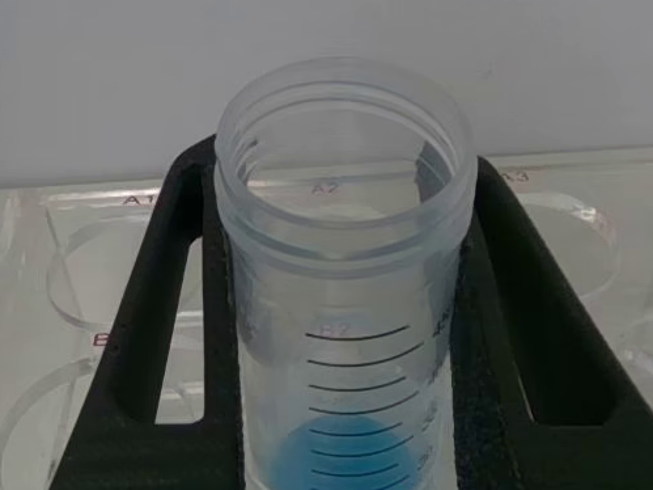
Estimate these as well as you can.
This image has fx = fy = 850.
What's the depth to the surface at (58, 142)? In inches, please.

~11.1 inches

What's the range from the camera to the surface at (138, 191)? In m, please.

~0.285 metres

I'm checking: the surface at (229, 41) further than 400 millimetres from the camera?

no

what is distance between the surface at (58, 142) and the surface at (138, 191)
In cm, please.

~3.2 centimetres

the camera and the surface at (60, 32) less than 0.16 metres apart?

no

